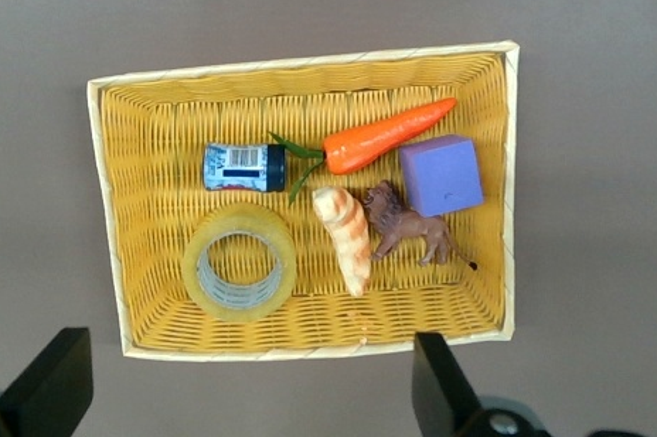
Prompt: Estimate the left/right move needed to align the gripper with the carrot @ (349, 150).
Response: 67 mm to the right

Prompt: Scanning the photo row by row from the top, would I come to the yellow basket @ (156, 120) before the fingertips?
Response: yes

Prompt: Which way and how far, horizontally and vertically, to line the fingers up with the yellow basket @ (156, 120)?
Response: 123 mm to the left / 39 mm up

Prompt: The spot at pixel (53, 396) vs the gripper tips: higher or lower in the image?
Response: lower

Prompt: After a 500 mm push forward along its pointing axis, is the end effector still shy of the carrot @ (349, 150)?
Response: no

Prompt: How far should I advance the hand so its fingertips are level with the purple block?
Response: about 337 mm

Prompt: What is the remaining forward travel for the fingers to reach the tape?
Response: about 376 mm

